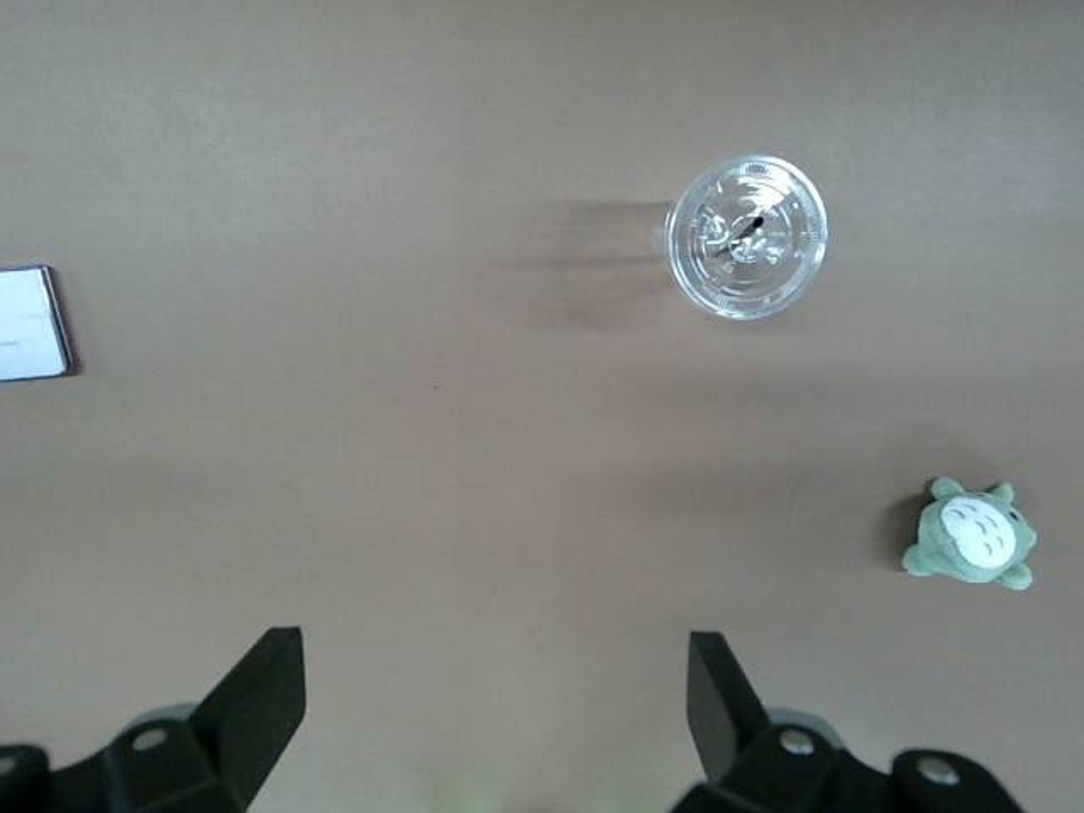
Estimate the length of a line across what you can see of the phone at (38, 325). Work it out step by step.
Real size ≈ 8.9 cm
Edge pixels: (38, 265), (38, 378)
Size in the image = 378 - 265 = 113 px
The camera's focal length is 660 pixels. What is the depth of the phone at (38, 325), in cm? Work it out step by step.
Depth = focal length · real size / size in the image = 660 · 8.9 / 113 = 52.0 cm
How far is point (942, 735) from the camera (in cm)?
67.2
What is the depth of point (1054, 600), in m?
0.639
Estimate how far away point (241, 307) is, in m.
0.531
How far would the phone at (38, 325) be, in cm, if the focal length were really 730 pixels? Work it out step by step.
Depth = focal length · real size / size in the image = 730 · 8.9 / 113 = 57.5 cm
